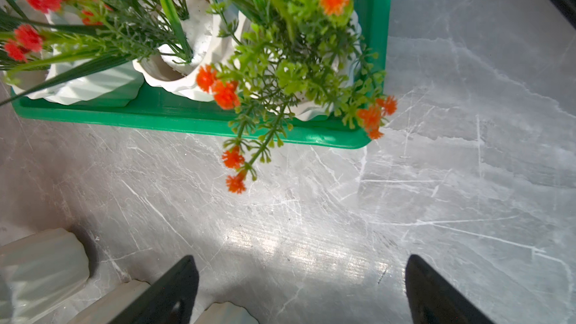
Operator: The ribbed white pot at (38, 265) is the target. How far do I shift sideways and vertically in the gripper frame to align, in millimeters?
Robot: 314 mm left / 154 mm down
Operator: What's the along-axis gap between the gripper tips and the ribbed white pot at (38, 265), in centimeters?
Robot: 10.9 cm
